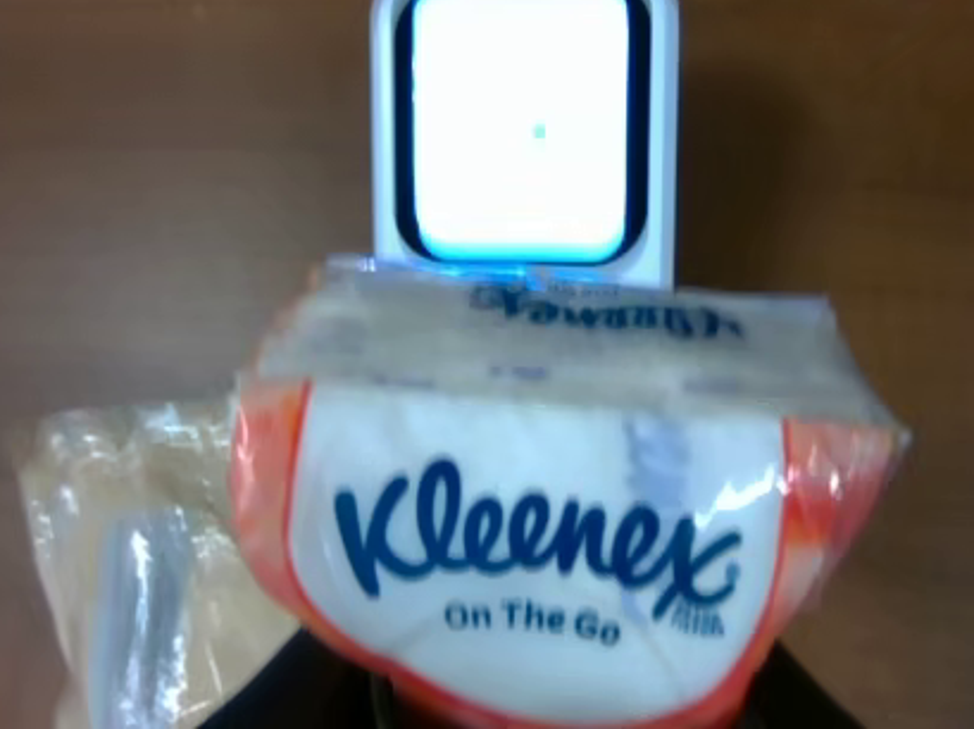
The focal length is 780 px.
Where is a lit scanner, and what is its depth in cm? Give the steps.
Position in the image: (537, 103)
Edge pixels: (372, 109), (677, 109)
Size in the image = 677 - 372 = 305 px
Real size: about 8.9 cm
Depth = focal length * real size / size in the image = 780 * 8.9 / 305 = 22.8 cm
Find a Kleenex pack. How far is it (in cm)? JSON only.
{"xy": [556, 527], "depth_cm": 5.5}
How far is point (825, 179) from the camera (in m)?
0.287
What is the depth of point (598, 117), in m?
0.219
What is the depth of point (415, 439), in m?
0.057
